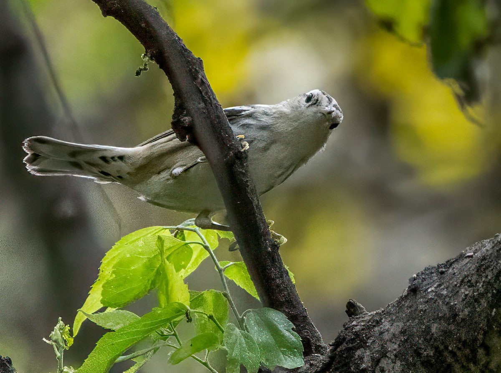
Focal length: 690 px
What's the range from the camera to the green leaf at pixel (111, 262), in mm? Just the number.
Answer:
220
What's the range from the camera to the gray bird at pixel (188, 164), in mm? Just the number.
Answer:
275
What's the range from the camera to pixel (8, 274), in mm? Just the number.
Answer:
350
